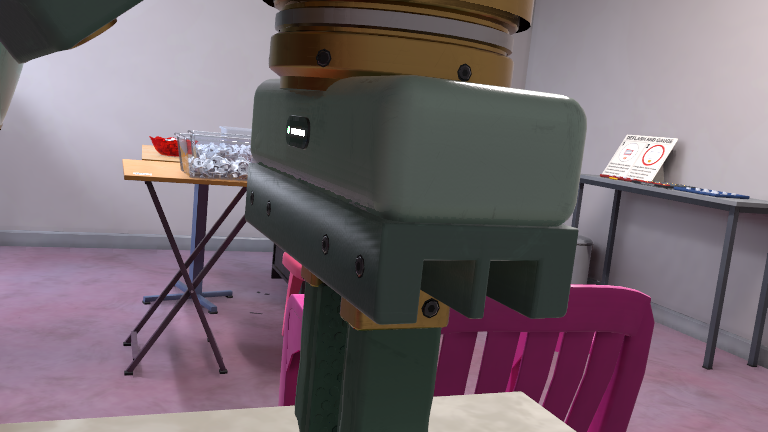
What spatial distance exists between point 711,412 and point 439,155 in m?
2.957

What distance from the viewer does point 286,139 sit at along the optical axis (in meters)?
0.182

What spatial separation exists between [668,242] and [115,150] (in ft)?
11.296

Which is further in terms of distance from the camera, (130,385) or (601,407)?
(130,385)

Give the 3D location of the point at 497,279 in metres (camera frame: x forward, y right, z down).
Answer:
(0.158, 0.026, 0.015)

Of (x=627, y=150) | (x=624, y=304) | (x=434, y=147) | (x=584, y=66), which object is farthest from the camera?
(x=584, y=66)

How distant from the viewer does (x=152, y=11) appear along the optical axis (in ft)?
14.230

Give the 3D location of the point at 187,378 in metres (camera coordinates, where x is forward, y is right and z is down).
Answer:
(2.498, -0.717, 0.593)

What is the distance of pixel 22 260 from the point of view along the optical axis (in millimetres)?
3935

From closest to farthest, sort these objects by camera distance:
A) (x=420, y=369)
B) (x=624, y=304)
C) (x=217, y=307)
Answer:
1. (x=420, y=369)
2. (x=624, y=304)
3. (x=217, y=307)

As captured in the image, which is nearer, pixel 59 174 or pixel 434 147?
pixel 434 147

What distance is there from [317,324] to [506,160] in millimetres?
88

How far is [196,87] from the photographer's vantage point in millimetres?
4509

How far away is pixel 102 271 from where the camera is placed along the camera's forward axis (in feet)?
12.700

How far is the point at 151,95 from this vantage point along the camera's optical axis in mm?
4417

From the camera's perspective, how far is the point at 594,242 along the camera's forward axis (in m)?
4.551

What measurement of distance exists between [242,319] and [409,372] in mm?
3190

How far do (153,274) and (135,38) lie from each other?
1535 mm

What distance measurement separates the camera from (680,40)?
3930 millimetres

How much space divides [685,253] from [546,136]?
4052mm

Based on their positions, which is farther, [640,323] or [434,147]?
[640,323]

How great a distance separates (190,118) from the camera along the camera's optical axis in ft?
14.853

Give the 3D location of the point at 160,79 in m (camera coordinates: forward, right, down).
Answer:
(4.421, -1.444, -0.882)
